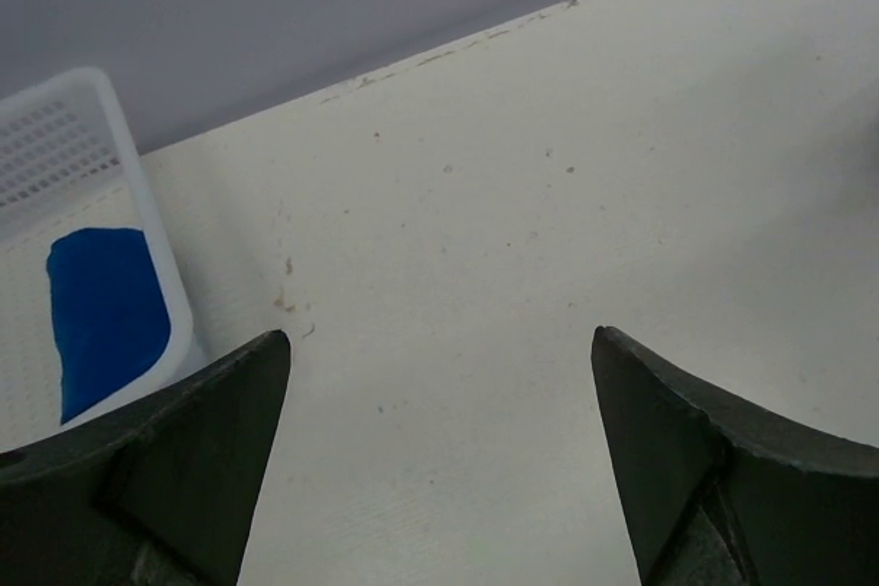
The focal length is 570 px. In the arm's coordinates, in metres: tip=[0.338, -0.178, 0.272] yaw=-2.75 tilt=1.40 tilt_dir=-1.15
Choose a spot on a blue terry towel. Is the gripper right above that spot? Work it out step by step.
Blue terry towel: at (110, 321)
Spot straight below the gripper: (532, 485)
Error right in the picture ~ -0.292 m
Error up in the picture ~ 0.109 m
Picture right, in the arm's axes = (cos(yaw), sin(yaw)) = (cos(-2.75), sin(-2.75)) = (-0.924, -0.382)
Picture up, in the arm's axes = (-sin(yaw), cos(yaw)) = (0.382, -0.924)
Move = error right * picture right + error up * picture up = -0.292 * (-0.924, -0.382) + 0.109 * (0.382, -0.924) = (0.311, 0.011) m
Target = tip + move = (0.338, -0.178) + (0.311, 0.011) = (0.649, -0.167) m
Distance to move = sqrt(0.311**2 + 0.011**2) = 0.311 m
Lined up (within 0.02 m)? 0.311 >= 0.02, so no
